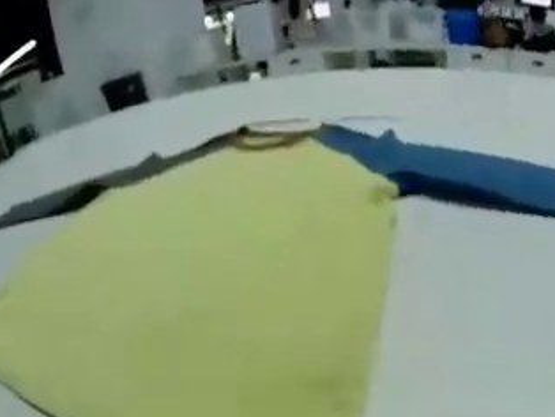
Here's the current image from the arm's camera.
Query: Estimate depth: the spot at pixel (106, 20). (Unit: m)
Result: Roughly 2.666 m.
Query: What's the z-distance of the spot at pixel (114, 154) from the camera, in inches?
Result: Roughly 27.8 in.
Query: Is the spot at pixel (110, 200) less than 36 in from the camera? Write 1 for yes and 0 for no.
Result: 1
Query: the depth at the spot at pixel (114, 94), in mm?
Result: Roughly 2518 mm.
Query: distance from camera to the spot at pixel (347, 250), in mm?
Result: Roughly 248 mm.
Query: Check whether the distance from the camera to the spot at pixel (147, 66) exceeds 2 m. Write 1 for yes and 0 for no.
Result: 1
